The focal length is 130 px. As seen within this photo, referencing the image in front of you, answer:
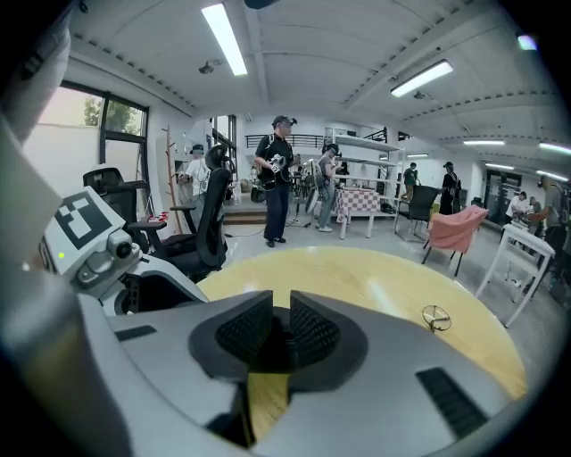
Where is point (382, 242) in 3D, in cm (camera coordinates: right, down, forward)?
(161.9, 27.7, 192.4)

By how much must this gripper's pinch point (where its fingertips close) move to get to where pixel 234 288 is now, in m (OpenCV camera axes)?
(-0.083, 0.062, 0.118)

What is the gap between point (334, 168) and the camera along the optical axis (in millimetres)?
1937

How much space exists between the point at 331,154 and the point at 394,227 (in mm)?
1912

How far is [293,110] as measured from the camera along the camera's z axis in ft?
8.890

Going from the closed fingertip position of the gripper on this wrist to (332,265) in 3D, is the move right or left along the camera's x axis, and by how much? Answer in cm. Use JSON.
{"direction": "right", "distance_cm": 11.4}

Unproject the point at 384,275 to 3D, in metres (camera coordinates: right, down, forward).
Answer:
(0.208, 0.103, 0.233)

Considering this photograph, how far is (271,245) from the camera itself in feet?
6.439

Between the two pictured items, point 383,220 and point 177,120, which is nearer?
point 177,120

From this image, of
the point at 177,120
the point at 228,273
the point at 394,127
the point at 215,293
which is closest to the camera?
the point at 215,293

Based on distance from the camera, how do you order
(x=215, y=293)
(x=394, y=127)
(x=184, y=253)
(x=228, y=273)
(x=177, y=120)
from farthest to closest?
(x=394, y=127) > (x=177, y=120) > (x=184, y=253) > (x=228, y=273) > (x=215, y=293)

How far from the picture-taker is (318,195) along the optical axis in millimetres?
2125

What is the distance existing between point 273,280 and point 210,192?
0.649 m

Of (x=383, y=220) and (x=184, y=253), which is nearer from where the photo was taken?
(x=184, y=253)

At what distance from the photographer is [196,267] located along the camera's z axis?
0.777 meters

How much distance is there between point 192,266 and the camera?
0.767 m

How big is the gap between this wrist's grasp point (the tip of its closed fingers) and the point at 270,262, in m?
0.195

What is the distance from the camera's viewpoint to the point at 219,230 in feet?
2.987

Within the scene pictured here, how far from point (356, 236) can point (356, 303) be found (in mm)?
2314

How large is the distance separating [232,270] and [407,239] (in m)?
2.818

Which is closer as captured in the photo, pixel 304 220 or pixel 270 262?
pixel 270 262

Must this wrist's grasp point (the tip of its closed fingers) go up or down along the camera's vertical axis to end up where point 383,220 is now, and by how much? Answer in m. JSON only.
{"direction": "up", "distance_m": 0.170}

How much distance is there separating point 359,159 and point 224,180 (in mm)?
2870

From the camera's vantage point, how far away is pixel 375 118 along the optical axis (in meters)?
2.579

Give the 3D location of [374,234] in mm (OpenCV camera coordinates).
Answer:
(1672, 162, 2220)

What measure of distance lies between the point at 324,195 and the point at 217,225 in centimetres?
170.1

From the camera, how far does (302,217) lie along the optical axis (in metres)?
3.173
